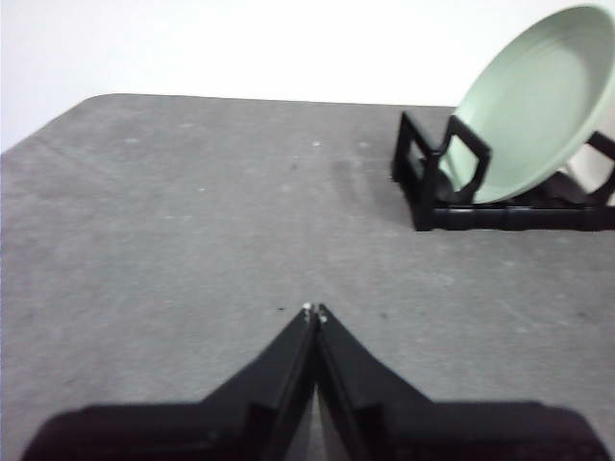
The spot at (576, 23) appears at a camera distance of 0.400 m.
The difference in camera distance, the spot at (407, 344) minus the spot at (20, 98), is -0.423 m.
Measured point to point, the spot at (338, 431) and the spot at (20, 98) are 0.827 m apart.
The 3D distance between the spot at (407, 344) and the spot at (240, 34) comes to 0.577 m.
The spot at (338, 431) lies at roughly 0.088 m from the camera.
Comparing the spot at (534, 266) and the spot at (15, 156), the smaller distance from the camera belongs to the spot at (534, 266).
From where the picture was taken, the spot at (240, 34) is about 0.682 m away.
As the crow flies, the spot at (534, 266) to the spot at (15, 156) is 0.554 m.
